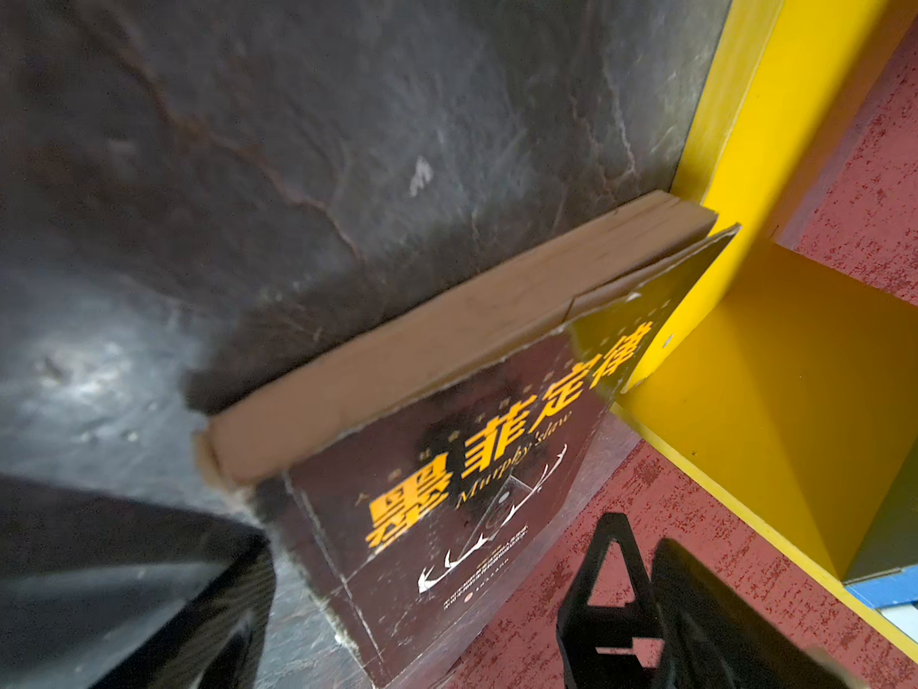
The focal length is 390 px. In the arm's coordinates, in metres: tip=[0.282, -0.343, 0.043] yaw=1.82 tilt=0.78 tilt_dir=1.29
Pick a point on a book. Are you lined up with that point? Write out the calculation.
Book: pixel (400, 460)
Where the gripper would land if lowered straight down: (419, 511)
Gap right in the picture: about -0.002 m
Gap up in the picture: about 0.029 m
Picture right, in the arm's axes = (cos(yaw), sin(yaw)) = (cos(1.82), sin(1.82)) = (-0.247, 0.969)
Picture up, in the arm's axes = (-sin(yaw), cos(yaw)) = (-0.969, -0.247)
Move = gap right * picture right + gap up * picture up = -0.002 * (-0.247, 0.969) + 0.029 * (-0.969, -0.247) = (-0.028, -0.009) m
New position = tip + move = (0.282, -0.343) + (-0.028, -0.009) = (0.254, -0.352) m
Length of the move = sqrt((-0.028)^2 + (-0.009)^2) = 0.029 m
Lined up (within 0.02 m)? 0.029 >= 0.02, so no
